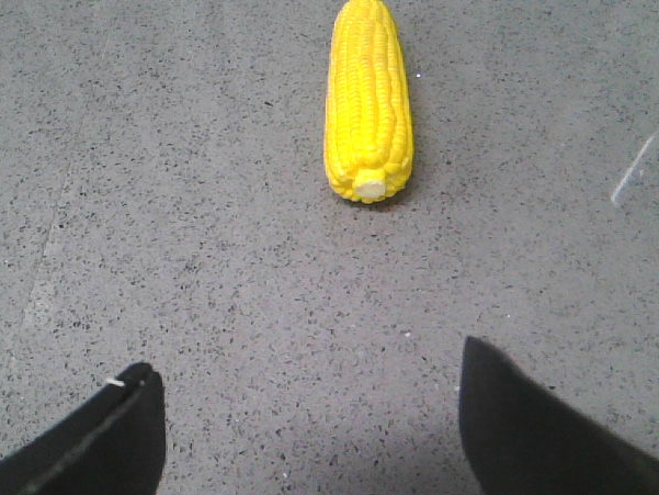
left/right distance from the fingertips to the corn @ (367, 153)
[inches] Round it. Write numbers in words.
One inch right
Forward distance along the approach axis, fingertips to the corn @ (367, 153) in inches? Round it. Write numbers in words.
Seven inches
Looking at this wrist-camera photo, should the end effector go up or down to be pointed right at the corn @ (367, 153)?
Up
